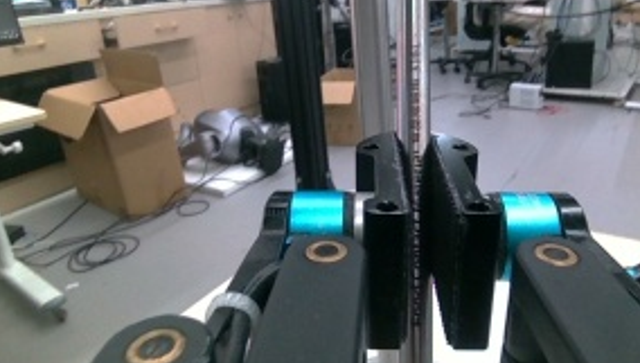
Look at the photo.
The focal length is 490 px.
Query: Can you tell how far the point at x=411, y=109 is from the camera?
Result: 10.6cm.
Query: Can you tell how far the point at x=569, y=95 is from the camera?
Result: 323.2cm.
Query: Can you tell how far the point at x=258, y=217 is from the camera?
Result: 205.5cm.
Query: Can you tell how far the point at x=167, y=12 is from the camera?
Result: 268.2cm.
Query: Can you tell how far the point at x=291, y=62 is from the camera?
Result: 137.8cm.
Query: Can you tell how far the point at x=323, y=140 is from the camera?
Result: 148.9cm.
